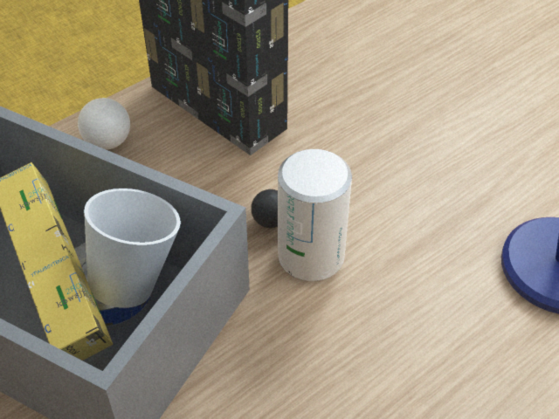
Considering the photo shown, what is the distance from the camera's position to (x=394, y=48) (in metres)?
1.053

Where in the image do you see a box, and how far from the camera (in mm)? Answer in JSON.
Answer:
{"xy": [51, 265], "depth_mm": 709}

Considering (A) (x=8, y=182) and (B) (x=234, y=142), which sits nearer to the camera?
(A) (x=8, y=182)

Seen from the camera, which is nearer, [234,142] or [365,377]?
[365,377]

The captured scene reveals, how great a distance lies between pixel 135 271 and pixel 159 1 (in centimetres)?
32.8

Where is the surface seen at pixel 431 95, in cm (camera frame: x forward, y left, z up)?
(99.3, -18.2, 13.6)

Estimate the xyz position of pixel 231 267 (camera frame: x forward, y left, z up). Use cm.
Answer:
(73.9, 4.2, -5.1)

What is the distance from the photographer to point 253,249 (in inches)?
33.01

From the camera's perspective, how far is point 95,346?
0.693m

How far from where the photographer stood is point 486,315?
0.785 m

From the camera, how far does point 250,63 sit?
2.732 feet

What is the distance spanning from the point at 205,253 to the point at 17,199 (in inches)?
7.59

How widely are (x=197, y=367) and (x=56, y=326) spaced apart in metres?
0.136

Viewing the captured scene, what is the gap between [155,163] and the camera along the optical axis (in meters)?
0.918

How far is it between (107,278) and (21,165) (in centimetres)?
20.3

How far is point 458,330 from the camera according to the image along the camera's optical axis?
30.48 inches

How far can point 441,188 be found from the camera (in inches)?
35.15

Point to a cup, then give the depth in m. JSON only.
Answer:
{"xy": [122, 261], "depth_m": 0.687}
